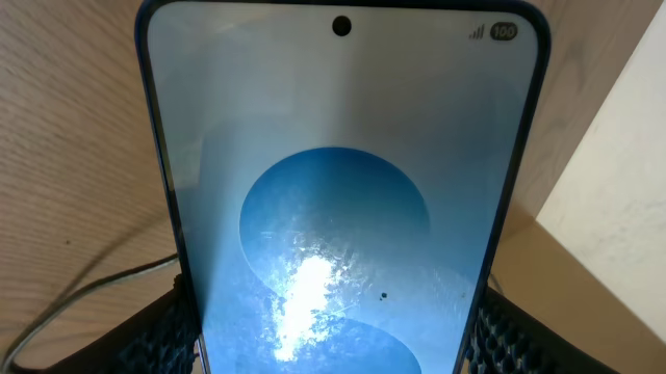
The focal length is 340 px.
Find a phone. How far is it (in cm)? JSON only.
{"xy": [340, 108], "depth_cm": 6.8}
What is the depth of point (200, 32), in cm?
6.3
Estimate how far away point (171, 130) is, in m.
0.071
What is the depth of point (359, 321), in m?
0.090
